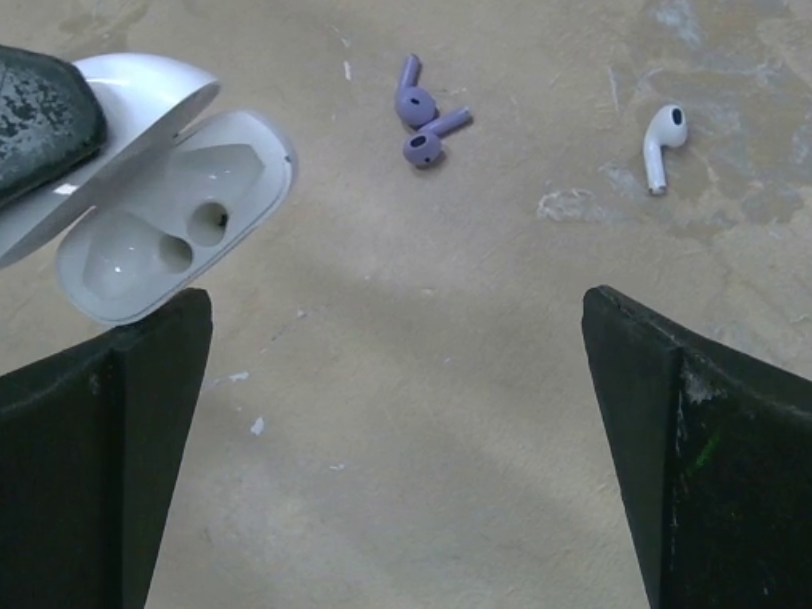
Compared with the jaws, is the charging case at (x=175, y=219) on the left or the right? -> Left
